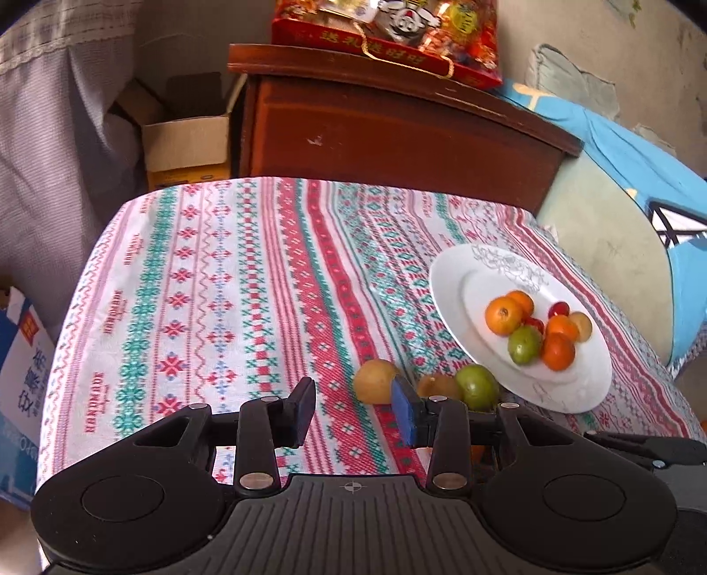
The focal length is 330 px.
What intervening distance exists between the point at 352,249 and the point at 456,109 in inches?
8.26

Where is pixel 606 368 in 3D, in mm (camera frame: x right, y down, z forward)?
(241, 60, 244)

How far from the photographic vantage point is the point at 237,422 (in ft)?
0.31

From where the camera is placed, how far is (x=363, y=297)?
257 mm

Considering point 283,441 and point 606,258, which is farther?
point 606,258

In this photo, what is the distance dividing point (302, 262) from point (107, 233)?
0.20 metres

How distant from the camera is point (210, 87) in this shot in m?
0.53

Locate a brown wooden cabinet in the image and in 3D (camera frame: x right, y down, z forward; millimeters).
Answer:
(396, 132), at (46, -191, 326)

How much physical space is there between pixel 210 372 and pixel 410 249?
0.699ft

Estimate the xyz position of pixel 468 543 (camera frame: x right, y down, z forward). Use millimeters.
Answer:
(19, 39, 42)

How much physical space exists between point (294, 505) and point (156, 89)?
0.77m

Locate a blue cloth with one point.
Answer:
(641, 155)

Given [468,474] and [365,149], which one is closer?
[468,474]

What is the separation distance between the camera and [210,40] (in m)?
0.46

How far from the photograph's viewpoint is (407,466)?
6.56 inches

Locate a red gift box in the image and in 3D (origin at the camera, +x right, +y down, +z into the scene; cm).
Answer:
(389,40), at (5.5, -42.4, 40.1)

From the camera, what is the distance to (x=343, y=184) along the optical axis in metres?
0.34

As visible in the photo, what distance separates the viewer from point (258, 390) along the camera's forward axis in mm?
180

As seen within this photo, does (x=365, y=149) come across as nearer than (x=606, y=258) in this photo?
Yes

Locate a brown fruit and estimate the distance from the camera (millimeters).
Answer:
(377, 380), 182 millimeters

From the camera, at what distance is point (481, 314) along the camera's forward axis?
0.27 meters
